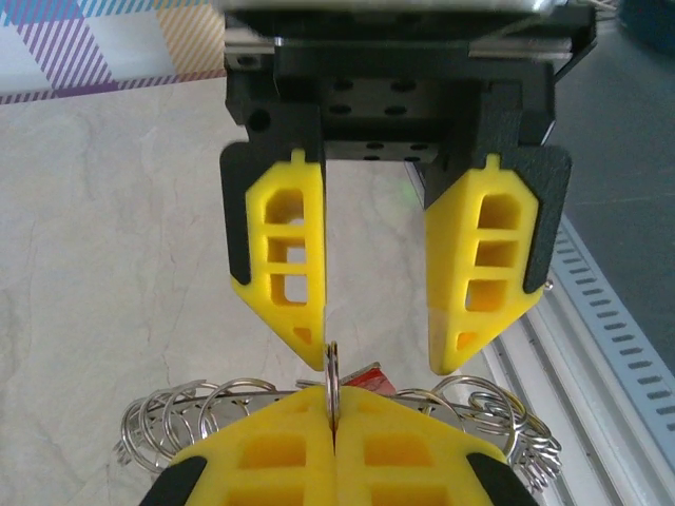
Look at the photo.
(1) The spot at pixel (501, 210) — depth, in inches?
Solution: 4.4 inches.
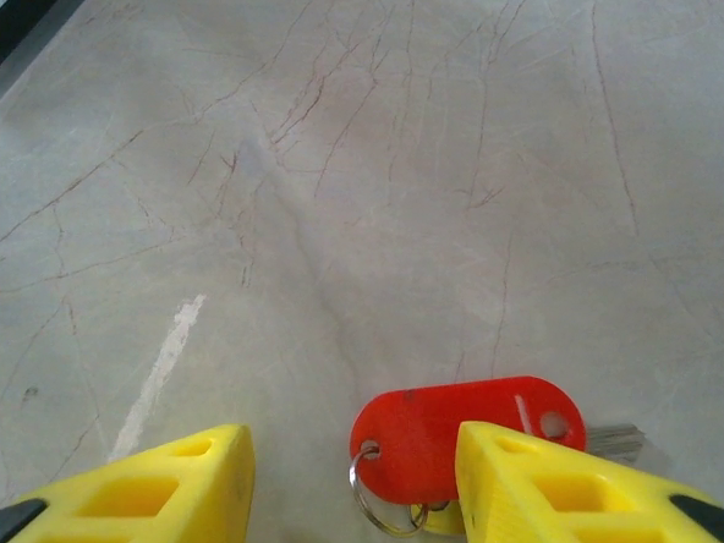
(2) The spot at pixel (384, 108) — depth, in inches?
Solution: 5.5 inches.
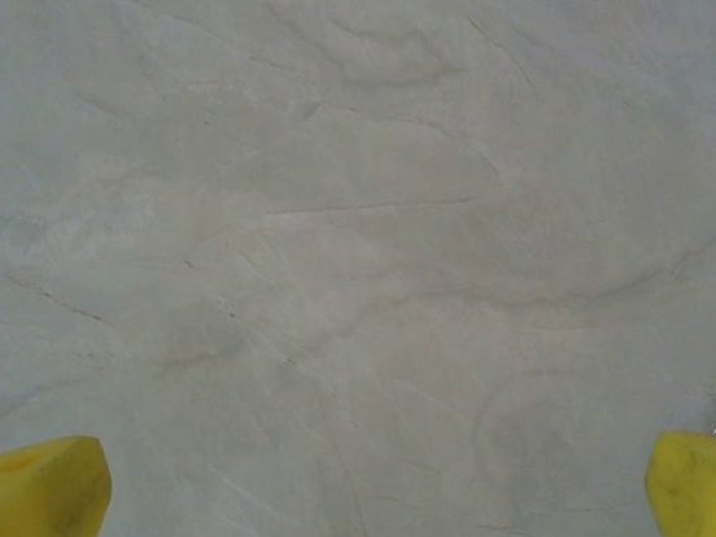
(3) The spot at pixel (493, 111) — depth, in inches?
Solution: 10.8 inches.
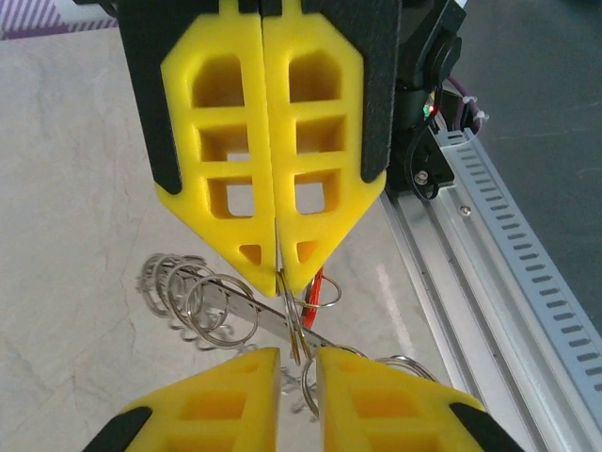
(4) The spot at pixel (380, 92) — depth, in inches?
Solution: 2.9 inches.
